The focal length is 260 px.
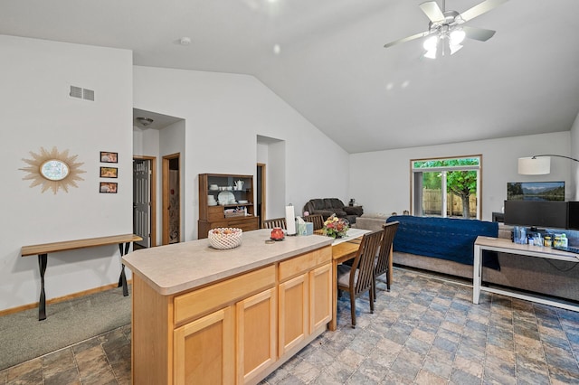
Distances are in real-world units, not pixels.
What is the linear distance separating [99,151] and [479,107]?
6.69 m

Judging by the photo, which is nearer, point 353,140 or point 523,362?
point 523,362

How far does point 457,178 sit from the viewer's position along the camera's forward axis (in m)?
7.30

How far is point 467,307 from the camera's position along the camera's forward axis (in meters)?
2.95

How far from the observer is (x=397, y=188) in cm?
818

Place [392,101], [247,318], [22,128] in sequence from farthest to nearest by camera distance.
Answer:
[392,101]
[22,128]
[247,318]

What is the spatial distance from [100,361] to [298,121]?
604cm

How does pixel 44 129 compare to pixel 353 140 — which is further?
pixel 353 140

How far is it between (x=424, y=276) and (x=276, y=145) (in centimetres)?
436

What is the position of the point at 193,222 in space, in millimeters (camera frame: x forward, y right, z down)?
(4766, -1740, 547)

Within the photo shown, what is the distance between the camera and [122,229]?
3623 mm

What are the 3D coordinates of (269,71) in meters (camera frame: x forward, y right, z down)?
(5.30, -0.41, -2.42)

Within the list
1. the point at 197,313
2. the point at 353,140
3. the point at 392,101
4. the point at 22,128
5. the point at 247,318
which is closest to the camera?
the point at 197,313

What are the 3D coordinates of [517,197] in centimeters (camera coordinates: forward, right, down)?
(622, 539, 12)

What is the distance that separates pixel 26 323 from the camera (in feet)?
8.64

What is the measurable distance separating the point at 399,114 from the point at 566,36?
286 cm

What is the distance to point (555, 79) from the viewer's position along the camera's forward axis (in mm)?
4293

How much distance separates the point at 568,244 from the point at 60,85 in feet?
19.8

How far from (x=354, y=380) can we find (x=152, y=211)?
492 cm

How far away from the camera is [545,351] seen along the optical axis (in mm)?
2186

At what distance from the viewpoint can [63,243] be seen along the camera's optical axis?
10.1 ft

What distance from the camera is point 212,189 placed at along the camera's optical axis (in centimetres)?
484

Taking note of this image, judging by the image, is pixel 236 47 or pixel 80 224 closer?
pixel 80 224
